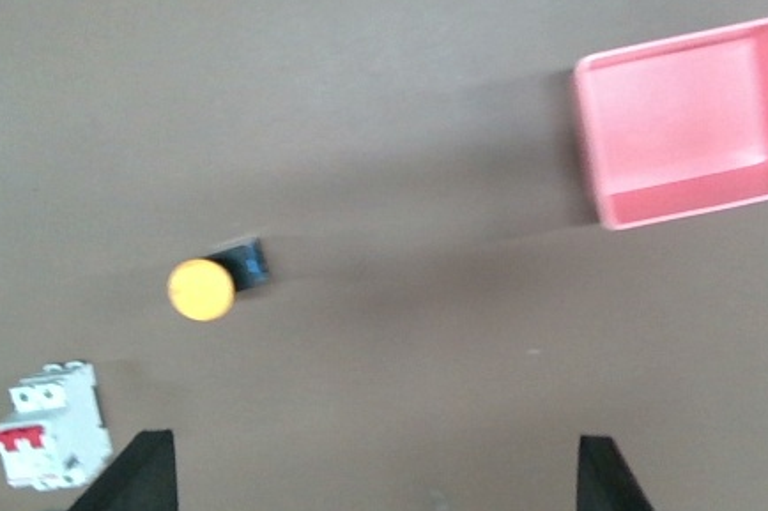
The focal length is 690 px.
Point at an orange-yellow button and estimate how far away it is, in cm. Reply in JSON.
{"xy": [202, 290], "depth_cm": 42.1}
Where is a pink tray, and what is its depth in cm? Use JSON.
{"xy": [710, 121], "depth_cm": 48.2}
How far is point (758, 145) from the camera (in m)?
0.485
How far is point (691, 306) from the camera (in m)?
0.502
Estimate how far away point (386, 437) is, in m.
0.515
